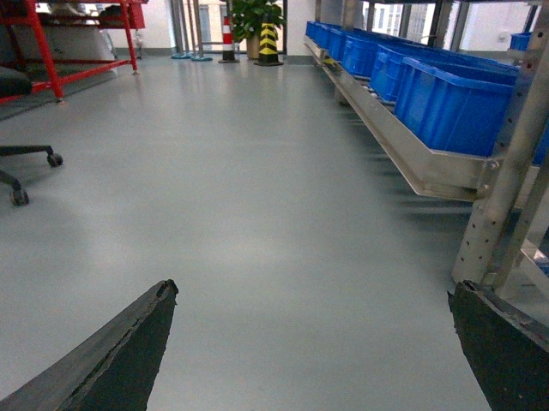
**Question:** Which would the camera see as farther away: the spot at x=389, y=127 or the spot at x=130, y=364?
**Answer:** The spot at x=389, y=127.

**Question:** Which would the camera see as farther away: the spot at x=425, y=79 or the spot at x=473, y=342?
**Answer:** The spot at x=425, y=79.

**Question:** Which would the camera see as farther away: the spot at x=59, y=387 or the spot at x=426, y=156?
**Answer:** The spot at x=426, y=156.

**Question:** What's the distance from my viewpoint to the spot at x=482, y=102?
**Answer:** Roughly 730 mm.

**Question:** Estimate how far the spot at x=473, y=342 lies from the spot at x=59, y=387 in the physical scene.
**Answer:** Roughly 95 mm.

